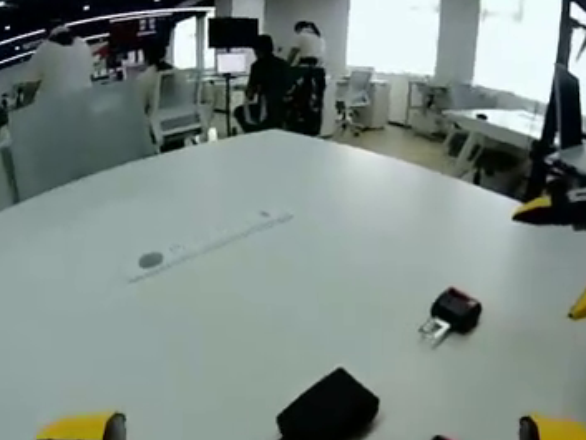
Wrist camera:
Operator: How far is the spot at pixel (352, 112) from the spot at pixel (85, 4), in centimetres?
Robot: 520.4 centimetres.
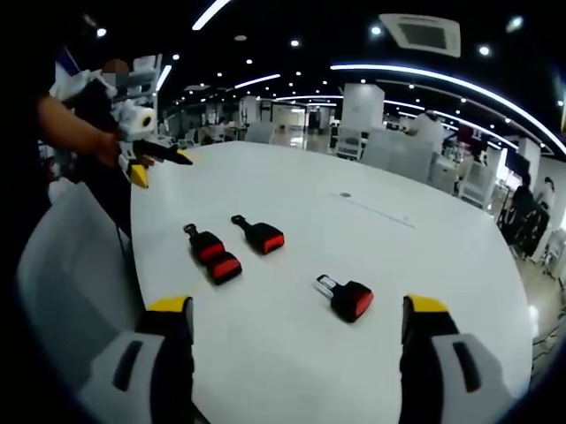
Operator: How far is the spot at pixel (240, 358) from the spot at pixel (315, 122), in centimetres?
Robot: 652.1 centimetres.
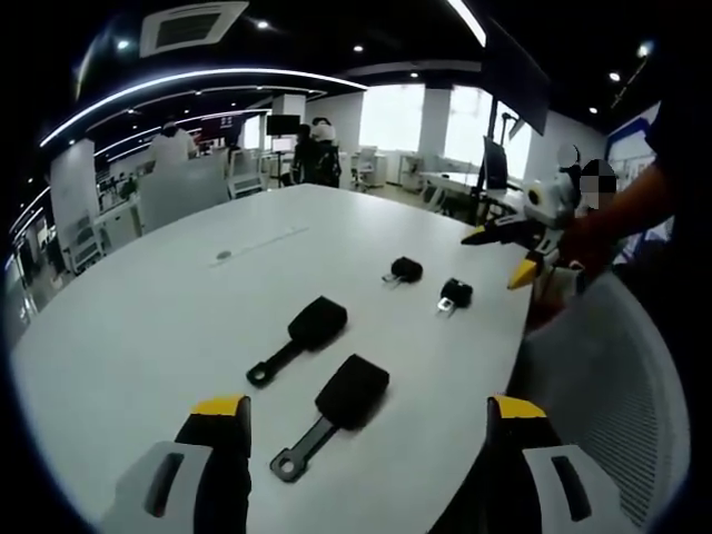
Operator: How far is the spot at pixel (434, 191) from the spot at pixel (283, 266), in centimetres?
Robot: 216.5 centimetres.
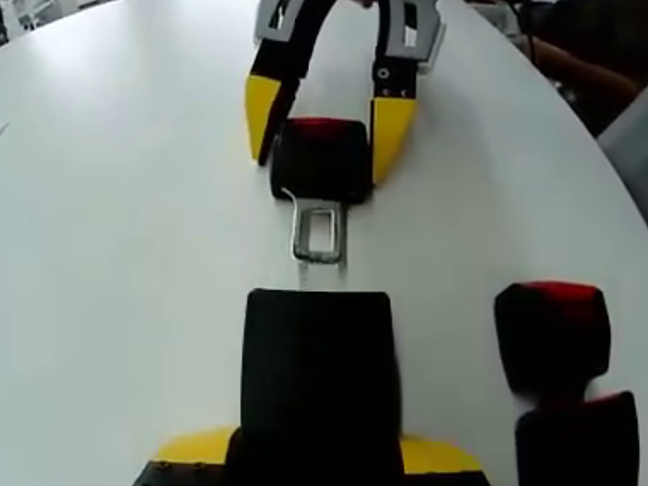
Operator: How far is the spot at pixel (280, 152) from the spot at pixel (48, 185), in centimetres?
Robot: 16.7 centimetres.
